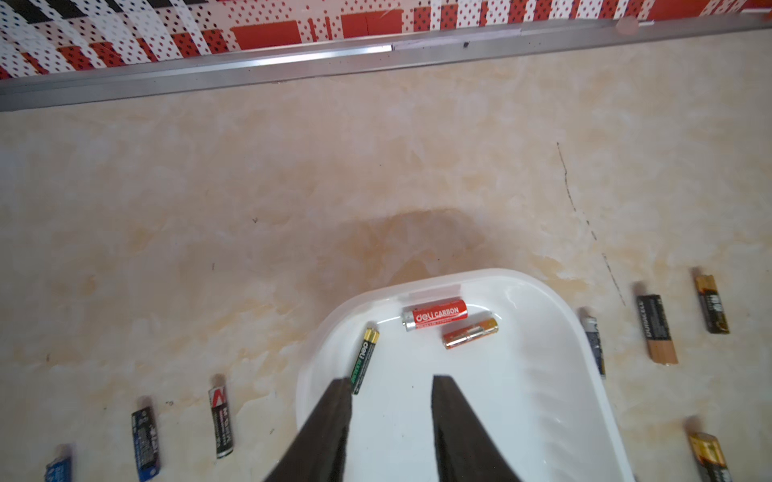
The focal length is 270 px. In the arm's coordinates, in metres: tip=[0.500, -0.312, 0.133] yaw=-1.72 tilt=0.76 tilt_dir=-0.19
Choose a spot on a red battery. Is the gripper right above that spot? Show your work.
Red battery: pixel (451, 312)
Spot straight below the gripper: (384, 355)
Offset right in the image ≈ 0.051 m
Offset up in the image ≈ 0.030 m
Image right, in the arm's axes = (cos(yaw), sin(yaw)) = (cos(-1.72), sin(-1.72)) = (-0.149, -0.989)
Image up, in the arm's axes = (-sin(yaw), cos(yaw)) = (0.989, -0.149)
Move = offset right × image right + offset up × image up = 0.051 × (-0.149, -0.989) + 0.030 × (0.989, -0.149) = (0.022, -0.055) m
Goal = tip + move = (0.500, -0.312) + (0.022, -0.055) = (0.522, -0.367) m
Length of the move = √(0.022² + (-0.055)²) = 0.059 m
Lined up (within 0.02 m)? 0.059 ≥ 0.02, so no
